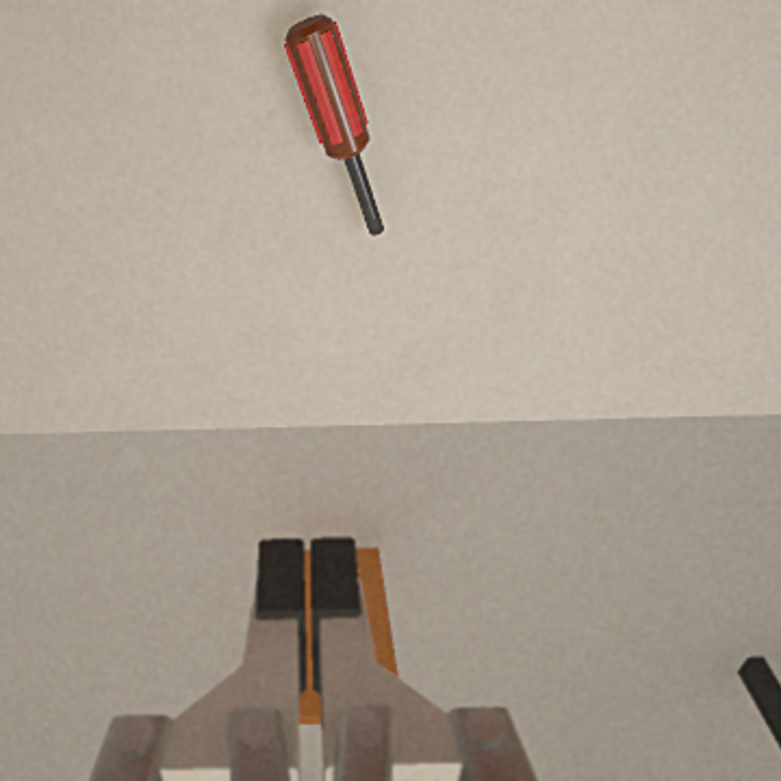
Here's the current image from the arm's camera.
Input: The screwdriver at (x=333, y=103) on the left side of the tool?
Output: nope
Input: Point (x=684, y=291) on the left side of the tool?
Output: nope
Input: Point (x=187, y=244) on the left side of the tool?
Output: yep
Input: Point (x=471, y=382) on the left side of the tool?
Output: nope
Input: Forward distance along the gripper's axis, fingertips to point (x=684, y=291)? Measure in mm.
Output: 302 mm
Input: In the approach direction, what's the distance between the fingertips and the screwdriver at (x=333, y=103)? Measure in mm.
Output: 271 mm
